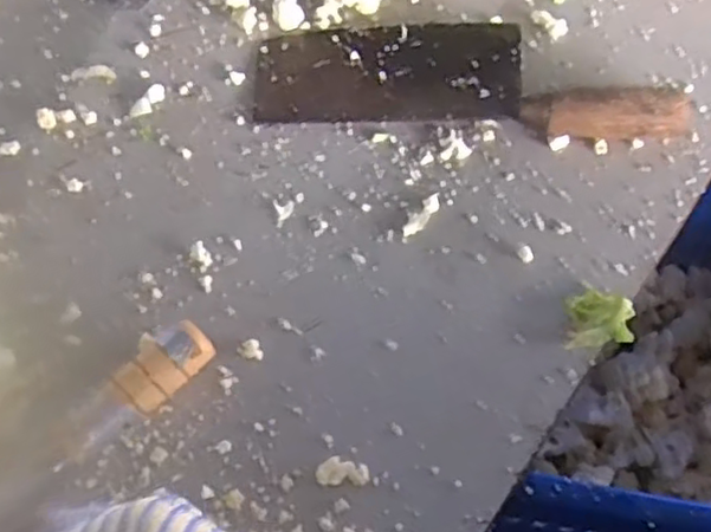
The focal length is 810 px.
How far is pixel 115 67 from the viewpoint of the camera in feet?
1.759

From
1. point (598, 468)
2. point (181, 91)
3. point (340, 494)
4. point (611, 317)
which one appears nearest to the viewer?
point (340, 494)

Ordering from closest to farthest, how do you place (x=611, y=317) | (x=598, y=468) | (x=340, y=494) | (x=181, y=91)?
1. (x=340, y=494)
2. (x=611, y=317)
3. (x=181, y=91)
4. (x=598, y=468)

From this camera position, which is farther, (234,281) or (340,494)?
(234,281)

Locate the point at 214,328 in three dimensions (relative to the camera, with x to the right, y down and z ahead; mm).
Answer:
(-76, 34, 438)

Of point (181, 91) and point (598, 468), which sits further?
point (598, 468)

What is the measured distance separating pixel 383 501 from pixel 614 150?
10.31 inches

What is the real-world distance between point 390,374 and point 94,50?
306 mm

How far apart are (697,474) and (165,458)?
1.476ft

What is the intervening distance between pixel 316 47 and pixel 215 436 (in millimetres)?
272

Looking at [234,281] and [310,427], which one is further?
[234,281]

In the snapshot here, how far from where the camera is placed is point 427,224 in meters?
0.473

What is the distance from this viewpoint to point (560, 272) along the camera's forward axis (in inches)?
17.93

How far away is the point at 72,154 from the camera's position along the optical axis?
19.78 inches

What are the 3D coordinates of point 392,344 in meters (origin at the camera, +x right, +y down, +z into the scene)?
(0.020, 0.042, 0.433)

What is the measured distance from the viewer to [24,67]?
1.767 feet

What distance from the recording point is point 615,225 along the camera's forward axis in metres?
0.470

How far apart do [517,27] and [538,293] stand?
0.200 m

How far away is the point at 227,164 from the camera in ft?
1.632

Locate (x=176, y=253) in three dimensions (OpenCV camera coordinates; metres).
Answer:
(-0.103, -0.007, 0.464)

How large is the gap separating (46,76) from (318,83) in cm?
18.0

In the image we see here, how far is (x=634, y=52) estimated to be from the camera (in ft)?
1.776

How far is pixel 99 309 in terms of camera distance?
0.443 metres
